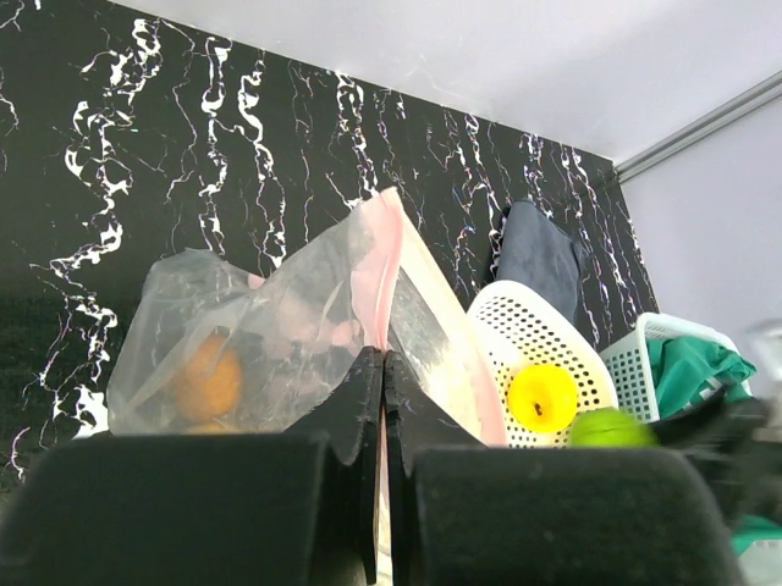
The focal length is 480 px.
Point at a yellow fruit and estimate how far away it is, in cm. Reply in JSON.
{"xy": [544, 393], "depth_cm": 54.3}
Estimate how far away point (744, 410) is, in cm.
32.7
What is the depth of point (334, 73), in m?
0.613
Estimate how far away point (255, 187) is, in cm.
50.1
